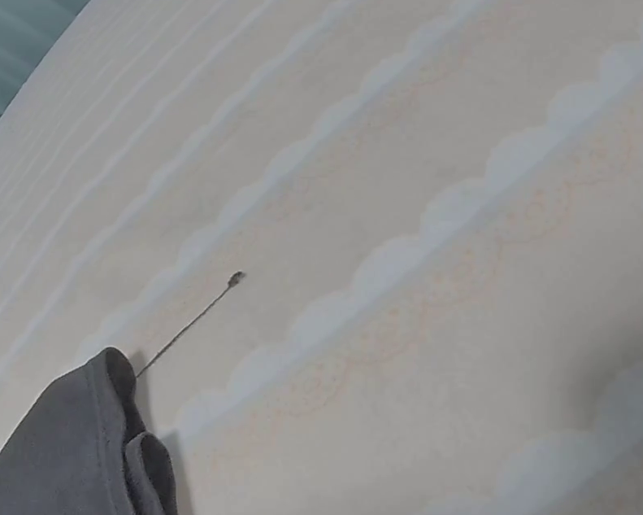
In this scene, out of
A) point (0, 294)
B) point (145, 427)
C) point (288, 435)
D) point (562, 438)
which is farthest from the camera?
point (0, 294)

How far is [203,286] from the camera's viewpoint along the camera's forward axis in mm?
180

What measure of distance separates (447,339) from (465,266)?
2.3 centimetres

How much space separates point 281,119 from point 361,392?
141mm

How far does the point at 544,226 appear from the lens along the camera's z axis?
12.5 centimetres

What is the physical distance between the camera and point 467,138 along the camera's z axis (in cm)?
15.3

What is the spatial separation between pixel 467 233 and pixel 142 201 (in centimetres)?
18.8

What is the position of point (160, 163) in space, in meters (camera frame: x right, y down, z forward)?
(-0.096, -0.062, 0.256)

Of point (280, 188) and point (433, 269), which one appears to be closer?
point (433, 269)

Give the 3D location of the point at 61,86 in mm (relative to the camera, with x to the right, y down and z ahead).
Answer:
(-375, -291, 581)

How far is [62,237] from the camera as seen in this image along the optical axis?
0.29m

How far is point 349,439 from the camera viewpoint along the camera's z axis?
0.382 ft

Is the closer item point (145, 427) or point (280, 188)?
point (145, 427)

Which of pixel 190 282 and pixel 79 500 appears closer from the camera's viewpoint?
pixel 79 500

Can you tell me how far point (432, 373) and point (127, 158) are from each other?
0.26 m

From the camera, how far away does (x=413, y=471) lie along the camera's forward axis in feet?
0.34

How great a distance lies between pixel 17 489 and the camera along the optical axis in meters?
0.15

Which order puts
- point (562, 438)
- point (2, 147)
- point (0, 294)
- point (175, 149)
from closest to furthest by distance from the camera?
1. point (562, 438)
2. point (175, 149)
3. point (0, 294)
4. point (2, 147)

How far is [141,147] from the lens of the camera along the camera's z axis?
0.930ft

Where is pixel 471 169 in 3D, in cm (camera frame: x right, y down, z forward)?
(4.9, -3.0, 14.6)

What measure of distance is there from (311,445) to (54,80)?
81.3 centimetres

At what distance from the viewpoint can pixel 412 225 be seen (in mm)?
146

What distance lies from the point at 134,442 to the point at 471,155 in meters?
0.16
